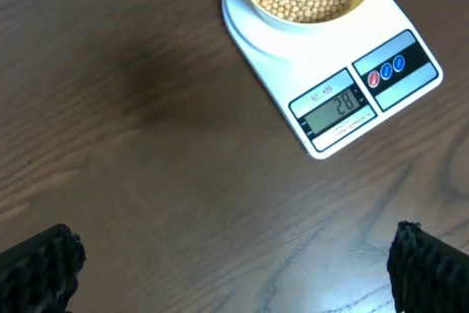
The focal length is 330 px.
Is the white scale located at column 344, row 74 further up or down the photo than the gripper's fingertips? Up
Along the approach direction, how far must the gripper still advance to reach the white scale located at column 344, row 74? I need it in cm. Around 23.3 centimeters
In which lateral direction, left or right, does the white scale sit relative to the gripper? Right
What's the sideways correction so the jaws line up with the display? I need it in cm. Right: 9.8 centimeters
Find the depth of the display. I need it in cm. Around 31.0 centimeters
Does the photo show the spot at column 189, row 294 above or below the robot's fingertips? Below
